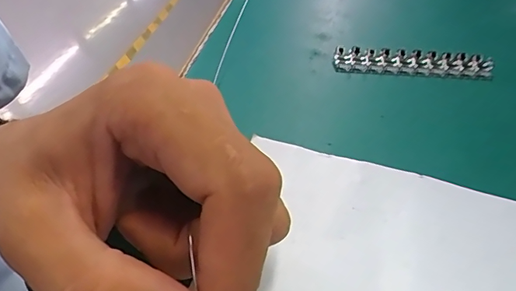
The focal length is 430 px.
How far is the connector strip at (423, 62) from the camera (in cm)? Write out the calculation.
Edges: (333, 58), (493, 67)
Real size ≈ 11.2 cm
Size in the image = √((493 - 333)² + (67 - 58)²) = 160 px
Distance from the camera = focal length · real size / size in the image = 430 · 11.2 / 160 = 30.1 cm
